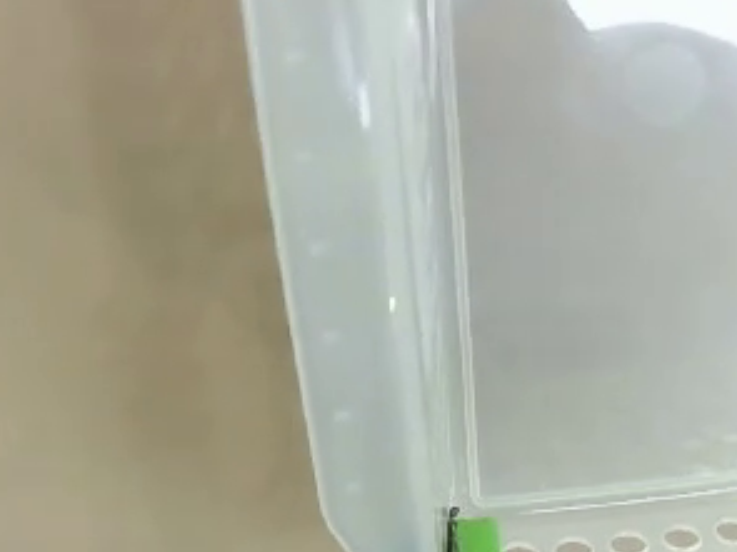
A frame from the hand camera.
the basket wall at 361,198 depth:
9.3 cm
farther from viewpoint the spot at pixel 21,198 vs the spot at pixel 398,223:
the spot at pixel 21,198
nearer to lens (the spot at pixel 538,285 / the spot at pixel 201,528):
the spot at pixel 538,285
